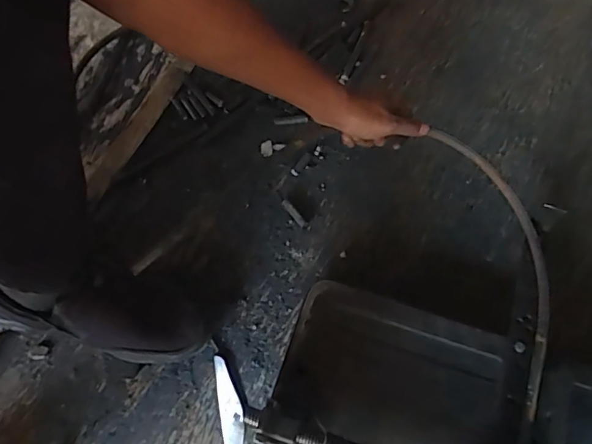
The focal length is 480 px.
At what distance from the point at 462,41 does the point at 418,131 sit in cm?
31.1

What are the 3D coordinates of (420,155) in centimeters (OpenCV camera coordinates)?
(17.7, -9.4, 68.8)

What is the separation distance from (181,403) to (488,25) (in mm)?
724

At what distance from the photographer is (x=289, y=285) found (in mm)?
611

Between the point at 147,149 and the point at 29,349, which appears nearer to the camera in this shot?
the point at 29,349

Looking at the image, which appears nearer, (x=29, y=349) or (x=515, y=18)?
(x=29, y=349)

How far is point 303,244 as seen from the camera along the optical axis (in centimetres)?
63.4

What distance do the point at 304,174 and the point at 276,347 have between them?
239 millimetres

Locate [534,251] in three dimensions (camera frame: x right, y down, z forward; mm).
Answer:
(264, 33, 538)

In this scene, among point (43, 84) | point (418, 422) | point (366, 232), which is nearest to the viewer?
point (43, 84)

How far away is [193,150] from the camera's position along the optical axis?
692mm

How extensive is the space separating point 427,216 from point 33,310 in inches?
19.00

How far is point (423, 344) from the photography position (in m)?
0.51

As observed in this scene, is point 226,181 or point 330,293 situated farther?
point 226,181

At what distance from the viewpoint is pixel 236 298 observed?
1.969ft

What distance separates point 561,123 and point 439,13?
0.898 feet

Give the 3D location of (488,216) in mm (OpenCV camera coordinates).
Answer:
(256, -7, 645)

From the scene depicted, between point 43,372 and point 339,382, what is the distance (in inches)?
13.82

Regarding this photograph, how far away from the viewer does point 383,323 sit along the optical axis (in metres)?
0.52

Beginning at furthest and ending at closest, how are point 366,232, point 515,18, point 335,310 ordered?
point 515,18
point 366,232
point 335,310

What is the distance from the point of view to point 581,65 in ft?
2.43

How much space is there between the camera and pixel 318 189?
66.8cm

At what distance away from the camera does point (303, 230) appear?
0.64 metres
